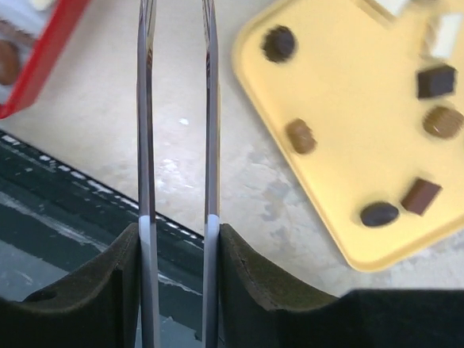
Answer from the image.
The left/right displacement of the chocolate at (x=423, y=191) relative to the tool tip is 245 mm right.
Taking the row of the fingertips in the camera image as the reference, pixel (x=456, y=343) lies below it.
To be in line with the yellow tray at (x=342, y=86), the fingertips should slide 149 mm right.
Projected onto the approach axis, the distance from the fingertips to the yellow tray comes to 196 mm.
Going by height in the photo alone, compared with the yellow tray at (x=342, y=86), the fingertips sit lower.
